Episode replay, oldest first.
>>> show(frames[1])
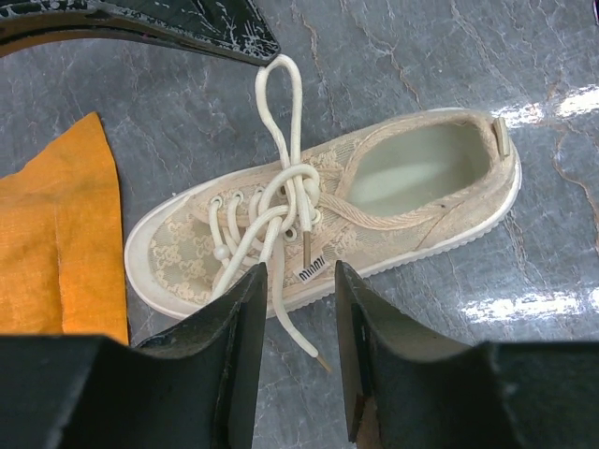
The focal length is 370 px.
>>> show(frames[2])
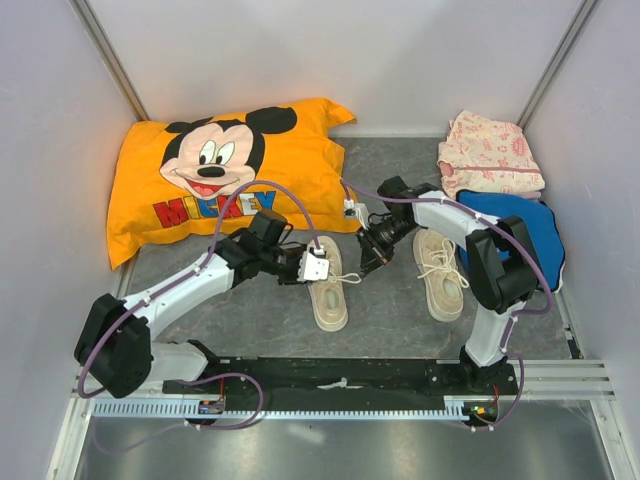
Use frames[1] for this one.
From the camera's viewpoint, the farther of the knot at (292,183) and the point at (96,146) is the point at (96,146).
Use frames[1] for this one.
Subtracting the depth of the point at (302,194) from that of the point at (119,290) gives 119 mm.
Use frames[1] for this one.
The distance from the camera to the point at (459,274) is 230 mm.
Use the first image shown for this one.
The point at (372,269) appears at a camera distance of 201 mm.
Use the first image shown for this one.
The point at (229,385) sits 73 mm from the camera.
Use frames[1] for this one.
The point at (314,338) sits 256 mm from the camera.
